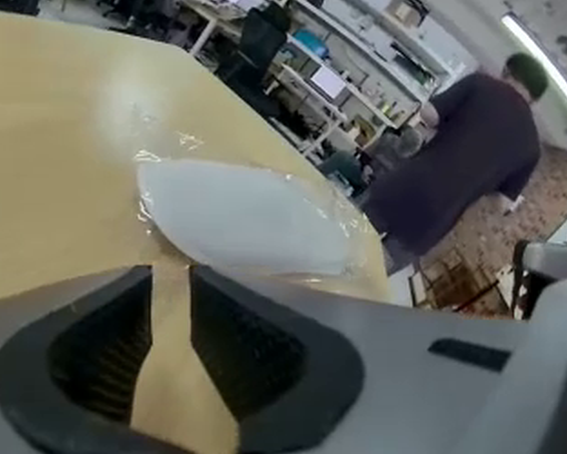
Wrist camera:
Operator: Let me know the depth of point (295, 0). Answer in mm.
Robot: I'd say 2728 mm.
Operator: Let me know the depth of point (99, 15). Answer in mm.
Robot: I'd say 1901 mm.
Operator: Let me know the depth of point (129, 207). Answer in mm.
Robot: I'd say 181 mm.
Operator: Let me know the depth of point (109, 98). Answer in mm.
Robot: I'd say 227 mm.
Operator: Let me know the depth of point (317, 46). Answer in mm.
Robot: I'd say 2895 mm.
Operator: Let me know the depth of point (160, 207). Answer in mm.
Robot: I'd say 194 mm.
